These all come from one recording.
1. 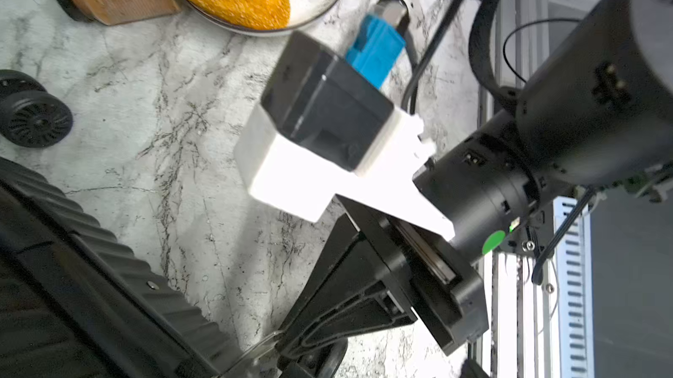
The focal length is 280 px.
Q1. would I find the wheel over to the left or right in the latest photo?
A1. left

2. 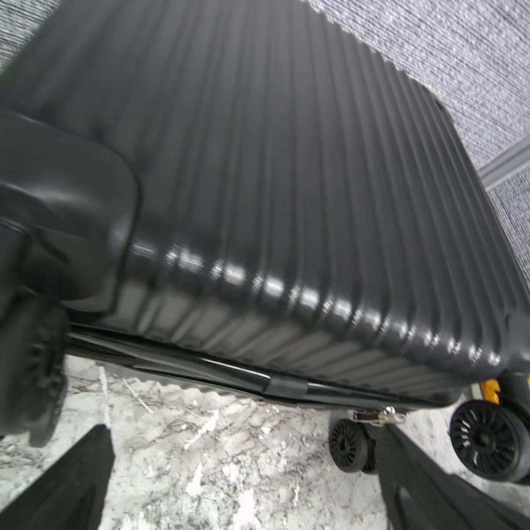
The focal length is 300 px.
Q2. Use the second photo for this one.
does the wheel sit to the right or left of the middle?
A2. right

